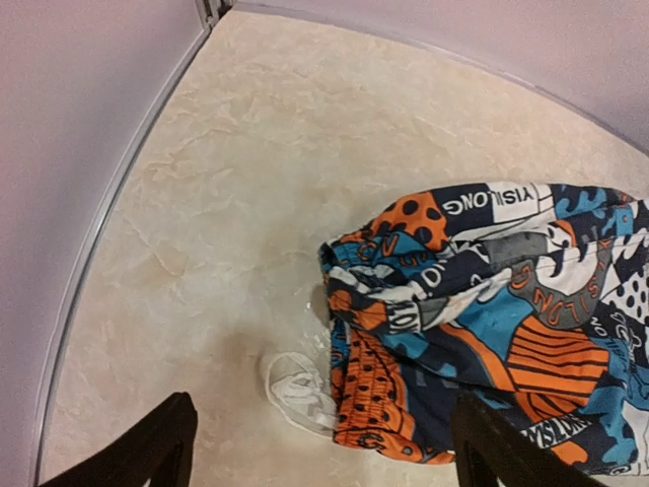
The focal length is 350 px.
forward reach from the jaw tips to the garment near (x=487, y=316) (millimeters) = 98
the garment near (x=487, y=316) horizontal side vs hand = right
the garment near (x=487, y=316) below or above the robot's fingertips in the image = above
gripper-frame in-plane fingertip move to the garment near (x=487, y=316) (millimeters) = 104 to the right / 41 down
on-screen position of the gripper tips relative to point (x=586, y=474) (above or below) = above
